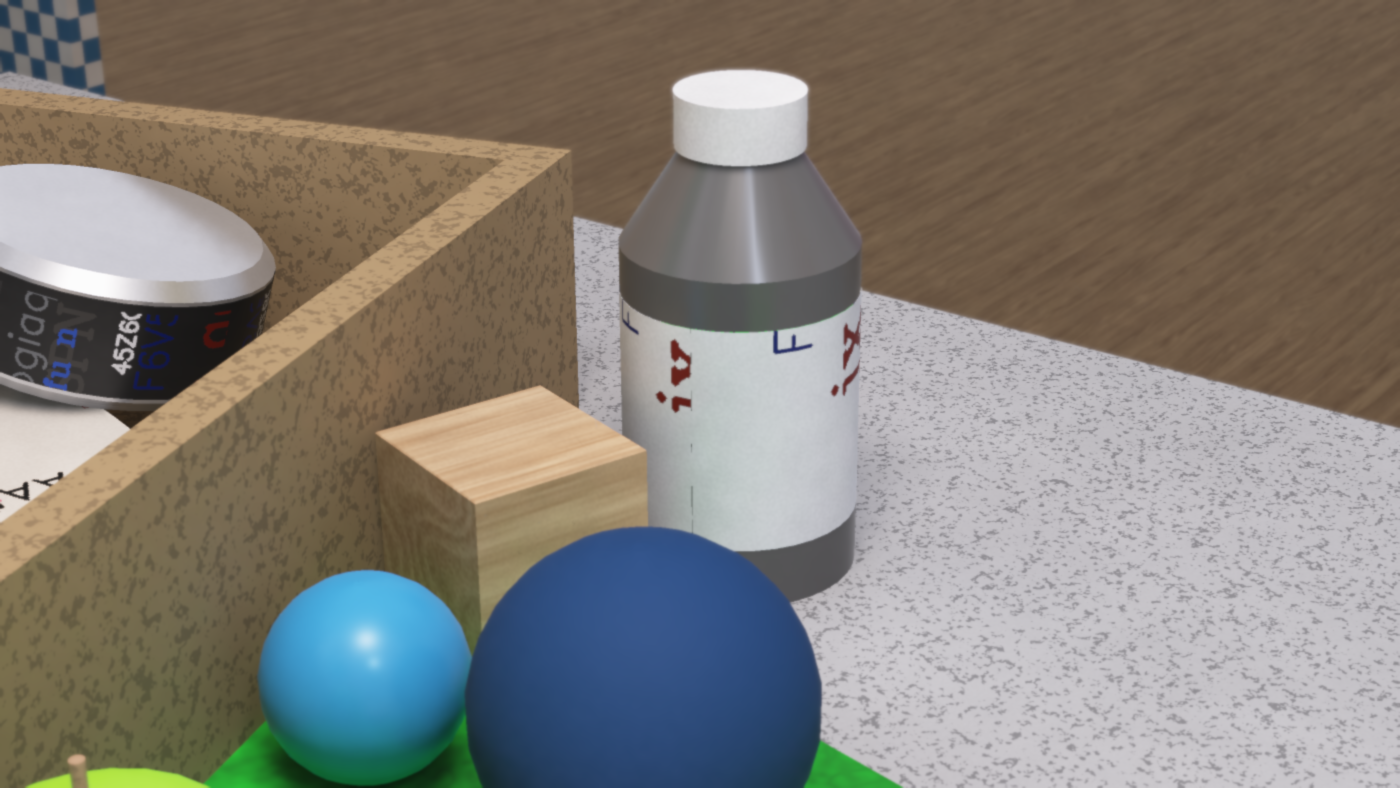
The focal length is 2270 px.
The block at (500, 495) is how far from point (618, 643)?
94 mm

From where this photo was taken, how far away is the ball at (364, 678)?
435 mm

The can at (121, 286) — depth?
541 mm

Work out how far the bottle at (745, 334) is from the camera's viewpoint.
499 mm

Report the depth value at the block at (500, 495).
481 mm

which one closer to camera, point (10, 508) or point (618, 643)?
point (618, 643)

